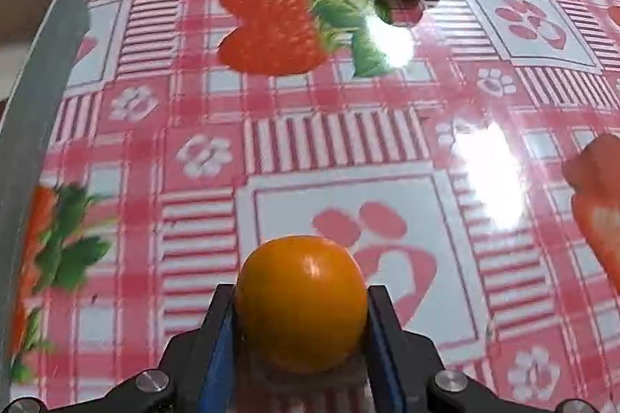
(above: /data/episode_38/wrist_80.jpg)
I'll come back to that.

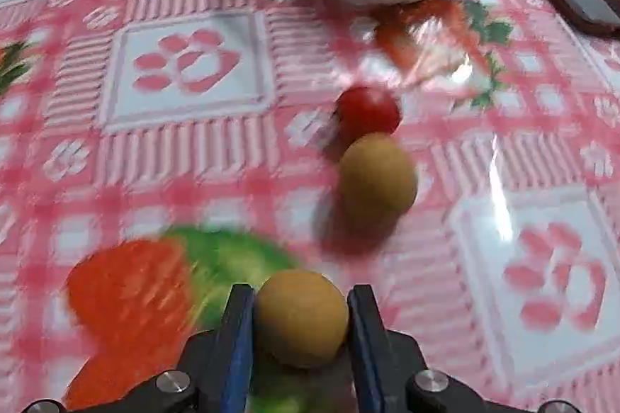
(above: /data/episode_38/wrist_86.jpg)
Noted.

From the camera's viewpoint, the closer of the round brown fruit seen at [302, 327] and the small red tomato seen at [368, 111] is the round brown fruit.
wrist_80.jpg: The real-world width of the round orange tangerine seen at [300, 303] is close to 3.2 cm.
